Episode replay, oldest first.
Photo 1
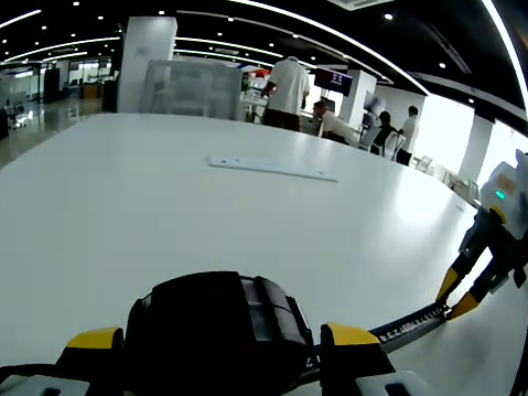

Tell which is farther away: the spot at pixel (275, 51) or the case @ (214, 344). the spot at pixel (275, 51)
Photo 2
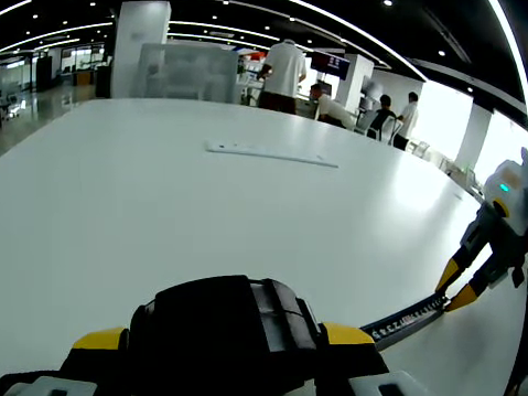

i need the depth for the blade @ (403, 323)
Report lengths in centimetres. around 16.6 cm
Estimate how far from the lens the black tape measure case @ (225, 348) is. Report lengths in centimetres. around 5.7 cm
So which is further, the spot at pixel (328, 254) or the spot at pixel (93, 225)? the spot at pixel (328, 254)
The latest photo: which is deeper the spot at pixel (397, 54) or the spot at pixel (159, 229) the spot at pixel (397, 54)
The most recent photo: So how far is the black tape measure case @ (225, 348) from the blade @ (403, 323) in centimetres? around 19.2 cm
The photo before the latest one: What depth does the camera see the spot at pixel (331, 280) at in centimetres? around 22.2 cm
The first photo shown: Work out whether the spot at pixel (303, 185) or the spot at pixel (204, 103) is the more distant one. the spot at pixel (204, 103)
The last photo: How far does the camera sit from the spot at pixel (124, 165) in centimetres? around 29.6 cm
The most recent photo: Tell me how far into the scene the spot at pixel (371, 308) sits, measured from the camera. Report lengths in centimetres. around 18.8 cm
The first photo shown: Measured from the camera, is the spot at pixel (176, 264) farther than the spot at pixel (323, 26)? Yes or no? no
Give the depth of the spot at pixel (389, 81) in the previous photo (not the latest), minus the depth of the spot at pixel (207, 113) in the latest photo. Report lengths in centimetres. 456.8 cm
